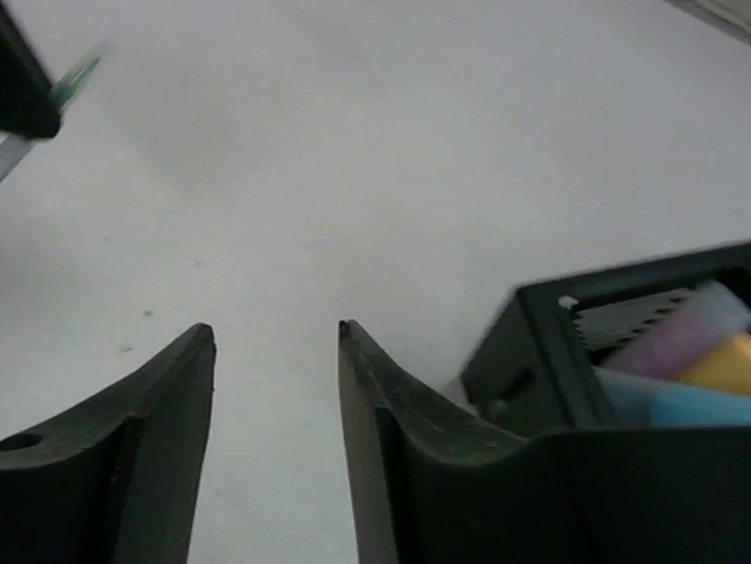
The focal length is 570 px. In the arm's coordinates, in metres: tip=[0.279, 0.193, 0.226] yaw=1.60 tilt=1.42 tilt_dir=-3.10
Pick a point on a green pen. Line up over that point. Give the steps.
Green pen: pixel (15, 149)
Spot straight below the gripper: (309, 477)
Error right in the picture ≈ -0.108 m
Error up in the picture ≈ 0.095 m
Picture right, in the arm's axes = (cos(yaw), sin(yaw)) = (cos(1.60), sin(1.60)) = (-0.029, 1.000)
Picture up, in the arm's axes = (-sin(yaw), cos(yaw)) = (-1.000, -0.029)
Move = error right × picture right + error up × picture up = -0.108 × (-0.029, 1.000) + 0.095 × (-1.000, -0.029) = (-0.092, -0.111) m
Target = tip + move = (0.279, 0.193) + (-0.092, -0.111) = (0.187, 0.082) m
Length of the move = √((-0.092)² + (-0.111)²) = 0.144 m
Lined up before the move (within 0.02 m)? 0.144 ≥ 0.02, so no
